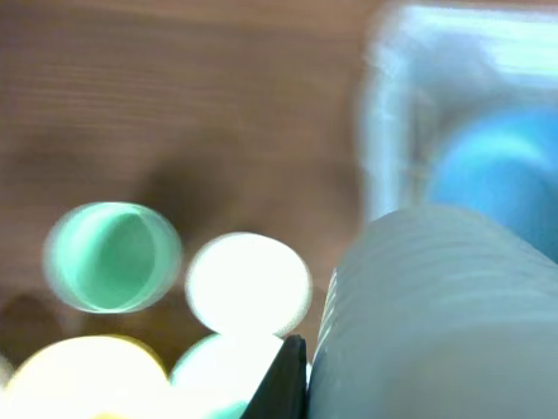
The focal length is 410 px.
Query: Length of the straight line joining the cup near (539, 179) and the container near (420, 58), in cm? Return JSON.
Result: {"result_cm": 16.8}
Query: Length of the straight line joining point (13, 319) and point (377, 185), in cm? Return JSON.
Result: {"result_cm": 35.3}
Query: Length of the straight line joining point (204, 238) and point (63, 155), in cm? Return JSON.
Result: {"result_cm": 14.6}
Query: Length of the straight line joining point (175, 201) and point (299, 284), in cm? Return JSON.
Result: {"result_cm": 14.0}
Query: For this image, determine the depth of the cup near (539, 179). (Unit: cm) Return JSON.
Result: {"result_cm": 36.5}
Query: What is the distance between the camera and the container near (420, 58), in cm? Return JSON.
Result: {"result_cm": 41.2}
Query: I wonder if point (13, 319) is further away from the camera than point (301, 403). Return JSON.
Result: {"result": true}
Query: So how far away from us is point (204, 238) in this picture, in cm? Return JSON.
Result: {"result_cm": 39.3}
